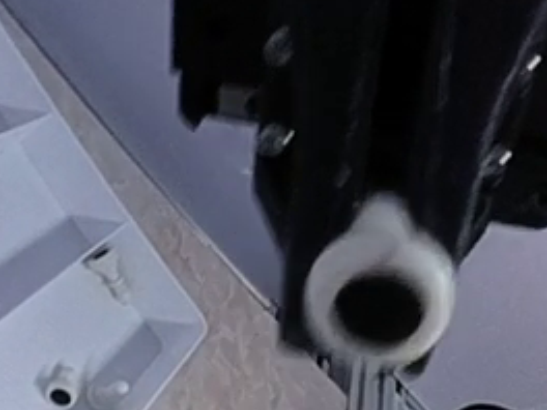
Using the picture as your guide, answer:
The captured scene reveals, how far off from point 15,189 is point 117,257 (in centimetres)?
7.4

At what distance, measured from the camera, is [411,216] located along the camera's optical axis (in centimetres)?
9.3

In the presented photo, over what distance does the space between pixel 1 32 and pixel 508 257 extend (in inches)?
17.57

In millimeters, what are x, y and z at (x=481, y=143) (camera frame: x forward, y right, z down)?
(100, 29, -8)

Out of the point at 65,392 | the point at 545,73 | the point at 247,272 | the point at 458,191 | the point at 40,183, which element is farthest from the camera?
the point at 247,272

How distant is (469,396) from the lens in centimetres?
69.8

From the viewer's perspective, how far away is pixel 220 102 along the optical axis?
0.169 m

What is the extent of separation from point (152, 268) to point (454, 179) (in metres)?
0.355

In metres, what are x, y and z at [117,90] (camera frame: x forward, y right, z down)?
(0.598, -0.131, -0.095)

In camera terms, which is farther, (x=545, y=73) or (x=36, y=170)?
(x=36, y=170)

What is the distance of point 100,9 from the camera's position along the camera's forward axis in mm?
564

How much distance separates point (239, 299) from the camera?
560mm

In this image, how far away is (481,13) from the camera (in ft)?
0.367

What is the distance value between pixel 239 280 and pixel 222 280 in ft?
0.239

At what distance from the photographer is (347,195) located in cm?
9.5

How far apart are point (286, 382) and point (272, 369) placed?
1.9 centimetres

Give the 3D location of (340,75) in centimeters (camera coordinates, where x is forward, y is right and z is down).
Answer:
(10.4, 1.0, -1.8)

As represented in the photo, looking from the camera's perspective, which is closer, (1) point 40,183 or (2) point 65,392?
(2) point 65,392

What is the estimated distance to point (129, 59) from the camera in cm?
58.2

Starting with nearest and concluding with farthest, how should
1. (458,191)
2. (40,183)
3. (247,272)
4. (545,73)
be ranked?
(458,191) → (545,73) → (40,183) → (247,272)

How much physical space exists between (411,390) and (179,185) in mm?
308

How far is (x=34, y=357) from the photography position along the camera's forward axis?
0.361 m

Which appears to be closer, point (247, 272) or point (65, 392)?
point (65, 392)
